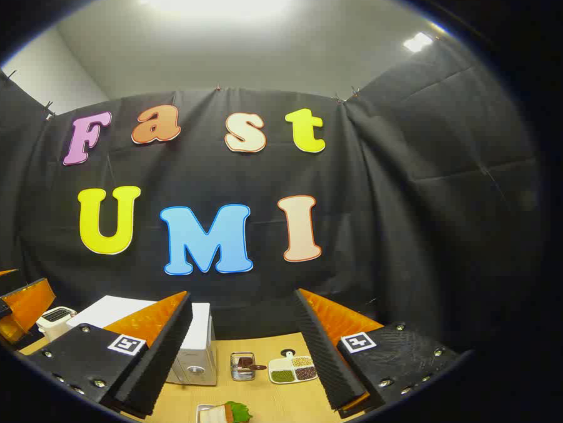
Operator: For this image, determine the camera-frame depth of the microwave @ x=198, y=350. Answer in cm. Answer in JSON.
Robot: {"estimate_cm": 32.3}
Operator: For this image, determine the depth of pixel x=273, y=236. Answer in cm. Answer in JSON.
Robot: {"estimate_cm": 80.7}
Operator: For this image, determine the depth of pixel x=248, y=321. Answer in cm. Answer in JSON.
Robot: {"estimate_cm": 71.7}
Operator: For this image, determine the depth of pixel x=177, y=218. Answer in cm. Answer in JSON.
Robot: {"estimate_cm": 68.6}
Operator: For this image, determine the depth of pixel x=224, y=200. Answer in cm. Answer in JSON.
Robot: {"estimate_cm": 76.0}
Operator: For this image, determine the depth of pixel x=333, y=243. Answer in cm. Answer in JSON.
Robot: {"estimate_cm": 89.1}
